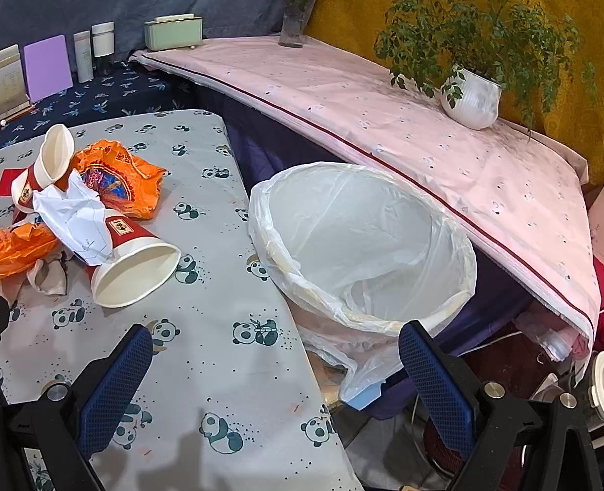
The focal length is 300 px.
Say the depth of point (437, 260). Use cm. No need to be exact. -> 36 cm
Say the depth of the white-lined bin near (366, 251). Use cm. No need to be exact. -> 48 cm
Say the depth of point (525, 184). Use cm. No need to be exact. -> 47 cm
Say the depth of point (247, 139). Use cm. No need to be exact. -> 81 cm
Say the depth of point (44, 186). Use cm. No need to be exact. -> 21 cm
